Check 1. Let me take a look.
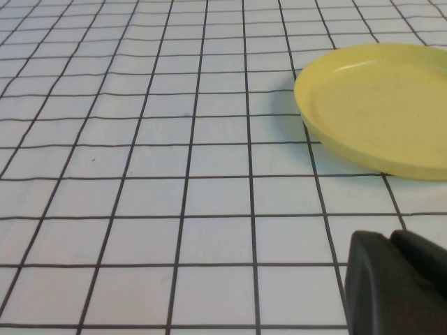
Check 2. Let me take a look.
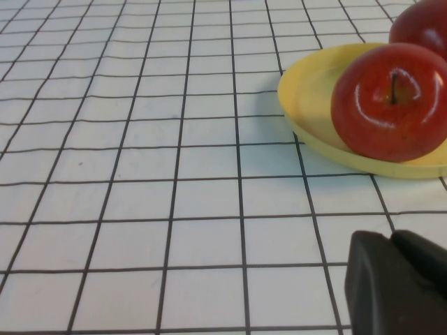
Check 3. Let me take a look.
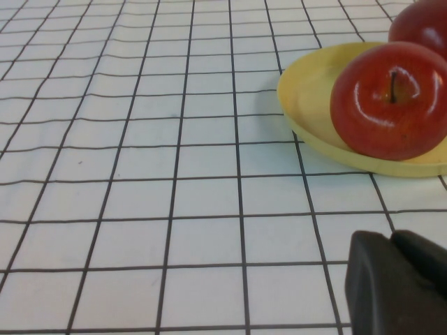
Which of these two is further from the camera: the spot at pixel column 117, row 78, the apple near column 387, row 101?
the spot at pixel column 117, row 78
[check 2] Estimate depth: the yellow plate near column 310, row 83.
39.4 cm
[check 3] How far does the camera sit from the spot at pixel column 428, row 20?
32.0 cm
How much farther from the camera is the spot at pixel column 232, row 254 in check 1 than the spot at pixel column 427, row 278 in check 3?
17.0 cm
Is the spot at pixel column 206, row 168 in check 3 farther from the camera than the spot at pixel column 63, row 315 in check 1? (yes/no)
yes
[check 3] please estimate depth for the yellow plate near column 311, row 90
38.5 cm
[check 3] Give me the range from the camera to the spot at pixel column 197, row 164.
31.9 cm
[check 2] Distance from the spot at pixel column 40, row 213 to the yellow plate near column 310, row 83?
25.7 cm
